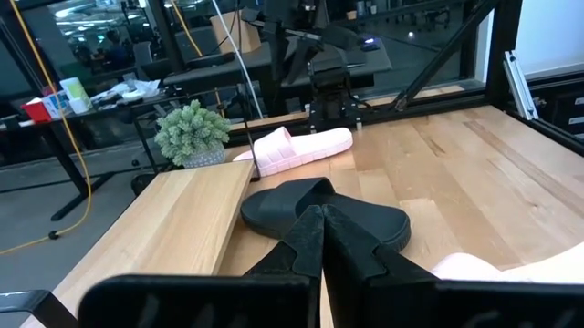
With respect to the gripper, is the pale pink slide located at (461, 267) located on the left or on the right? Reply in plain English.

The side of the gripper that the pale pink slide located at (461, 267) is on is the right.

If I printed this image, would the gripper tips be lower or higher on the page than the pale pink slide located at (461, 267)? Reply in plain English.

The gripper tips are higher in the image.

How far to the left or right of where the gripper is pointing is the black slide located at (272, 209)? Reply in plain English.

The horizontal offset in the image from the tool tip to the black slide located at (272, 209) is 4.1 centimeters to the left.

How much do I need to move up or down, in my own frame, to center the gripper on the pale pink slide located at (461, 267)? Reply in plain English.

For the arm to point straight at the pale pink slide located at (461, 267), its up/down shift in the gripper's own frame is 8.4 centimeters down.

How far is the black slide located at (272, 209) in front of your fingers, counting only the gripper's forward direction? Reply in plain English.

Projected onto the approach axis, the distance from the fingertips to the black slide located at (272, 209) comes to 25.7 centimeters.

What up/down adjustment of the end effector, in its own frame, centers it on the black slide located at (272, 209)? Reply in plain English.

The up/down move of the end effector in its own frame that lines it up with the black slide located at (272, 209) is 13.3 centimeters down.

